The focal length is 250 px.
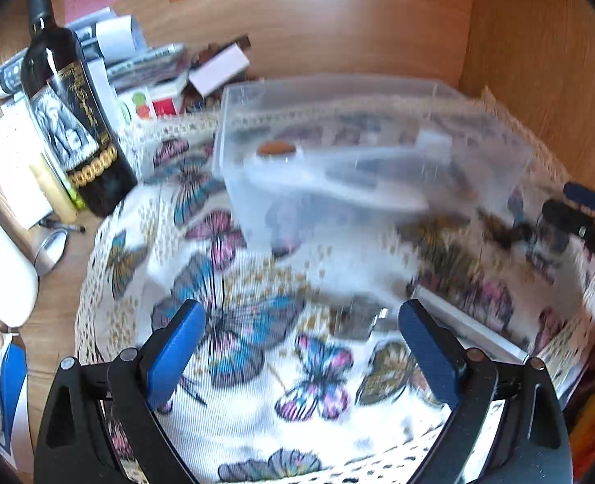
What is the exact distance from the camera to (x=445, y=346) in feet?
0.23

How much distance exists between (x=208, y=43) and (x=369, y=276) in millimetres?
363

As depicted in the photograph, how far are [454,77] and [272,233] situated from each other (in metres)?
0.51

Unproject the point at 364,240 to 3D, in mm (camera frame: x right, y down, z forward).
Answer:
(47, -1, 172)

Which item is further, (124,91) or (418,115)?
(418,115)

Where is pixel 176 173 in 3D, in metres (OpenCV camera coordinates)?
(-0.121, -0.068, 0.223)

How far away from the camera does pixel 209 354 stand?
0.420 ft

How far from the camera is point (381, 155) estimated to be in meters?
0.12

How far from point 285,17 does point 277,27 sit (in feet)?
0.07

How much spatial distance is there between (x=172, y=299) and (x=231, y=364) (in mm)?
59

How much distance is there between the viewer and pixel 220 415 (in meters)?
0.11

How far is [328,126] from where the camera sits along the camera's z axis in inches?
11.17

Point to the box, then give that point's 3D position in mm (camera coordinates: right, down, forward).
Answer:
(363, 156), at (34, -44, 121)

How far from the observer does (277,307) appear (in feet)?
0.48

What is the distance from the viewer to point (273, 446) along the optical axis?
9.5cm

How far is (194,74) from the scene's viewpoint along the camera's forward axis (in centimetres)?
23.0

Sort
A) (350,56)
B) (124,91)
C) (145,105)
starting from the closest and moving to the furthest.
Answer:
1. (124,91)
2. (145,105)
3. (350,56)

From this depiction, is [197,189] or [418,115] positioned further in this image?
[418,115]
